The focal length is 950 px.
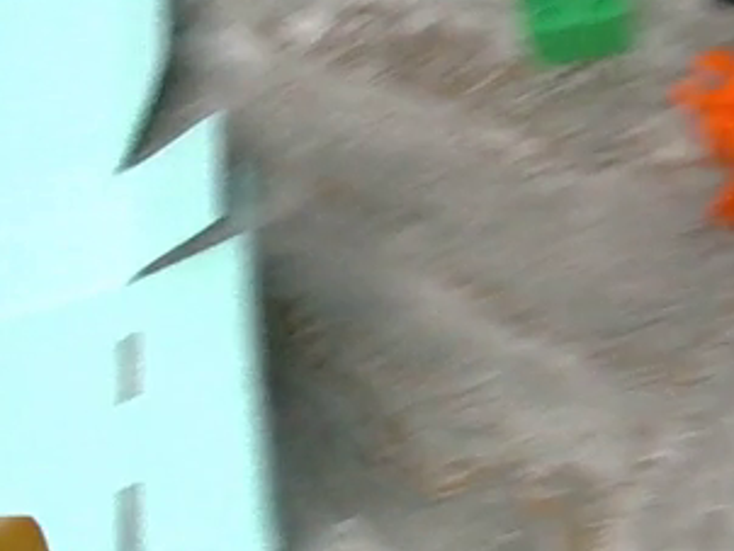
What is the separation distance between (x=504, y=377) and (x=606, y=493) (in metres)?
0.040

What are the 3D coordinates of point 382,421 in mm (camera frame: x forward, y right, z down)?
(260, 5, 39)

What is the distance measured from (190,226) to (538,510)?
13.2 centimetres

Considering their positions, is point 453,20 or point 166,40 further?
point 166,40

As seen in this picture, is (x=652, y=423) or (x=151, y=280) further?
(x=151, y=280)

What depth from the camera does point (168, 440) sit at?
282mm

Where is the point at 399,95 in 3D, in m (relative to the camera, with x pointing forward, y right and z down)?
(0.296, 0.011, -0.056)

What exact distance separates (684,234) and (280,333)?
0.385 ft

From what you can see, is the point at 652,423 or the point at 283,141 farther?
the point at 283,141

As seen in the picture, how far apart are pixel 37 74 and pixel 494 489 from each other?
22.8 centimetres

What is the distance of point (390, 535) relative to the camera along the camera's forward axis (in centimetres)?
24.8

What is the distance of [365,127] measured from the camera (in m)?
0.296

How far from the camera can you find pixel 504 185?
271 mm

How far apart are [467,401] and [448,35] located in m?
0.118

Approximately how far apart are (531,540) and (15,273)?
0.624ft

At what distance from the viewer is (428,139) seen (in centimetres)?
28.6

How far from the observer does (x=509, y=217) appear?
26.7 cm

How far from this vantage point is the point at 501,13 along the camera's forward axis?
293mm

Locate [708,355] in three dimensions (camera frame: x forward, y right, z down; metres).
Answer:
(0.232, 0.086, 0.021)

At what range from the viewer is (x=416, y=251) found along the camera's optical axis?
0.274 m

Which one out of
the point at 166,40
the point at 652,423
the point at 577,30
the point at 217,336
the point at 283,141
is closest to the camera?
the point at 652,423

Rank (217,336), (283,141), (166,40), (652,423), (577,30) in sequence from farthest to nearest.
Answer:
(166,40) > (283,141) > (217,336) > (577,30) > (652,423)

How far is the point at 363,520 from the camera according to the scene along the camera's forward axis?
0.828ft
